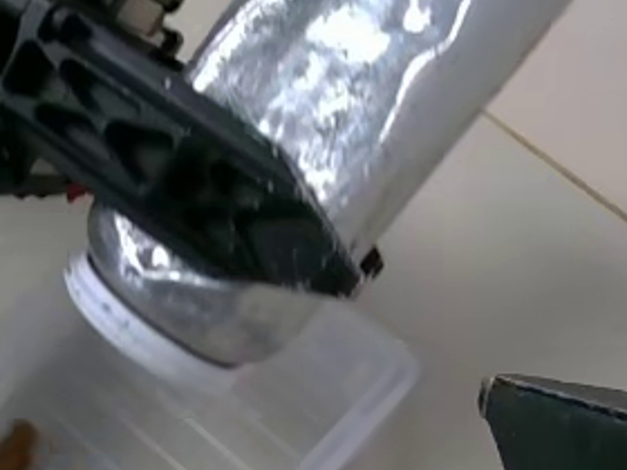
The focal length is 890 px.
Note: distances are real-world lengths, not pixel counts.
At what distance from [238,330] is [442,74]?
2.14 inches

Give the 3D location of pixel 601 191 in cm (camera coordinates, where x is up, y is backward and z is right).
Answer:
(1.5, -35.1, 10.3)

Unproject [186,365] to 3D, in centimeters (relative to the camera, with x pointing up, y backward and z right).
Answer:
(-2.4, -16.4, -2.4)

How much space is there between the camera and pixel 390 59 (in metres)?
0.15

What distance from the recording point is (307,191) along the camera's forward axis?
139 millimetres

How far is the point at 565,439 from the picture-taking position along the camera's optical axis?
9.2 centimetres

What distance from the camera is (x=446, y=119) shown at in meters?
0.15

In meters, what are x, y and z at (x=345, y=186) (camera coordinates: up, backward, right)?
(0.008, -0.145, 0.005)

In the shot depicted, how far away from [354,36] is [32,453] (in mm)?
173

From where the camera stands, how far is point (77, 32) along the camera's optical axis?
13.8 cm

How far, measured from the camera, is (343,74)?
0.15 m

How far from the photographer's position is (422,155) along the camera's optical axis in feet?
0.50

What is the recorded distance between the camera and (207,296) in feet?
0.51

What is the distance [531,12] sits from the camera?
0.16m
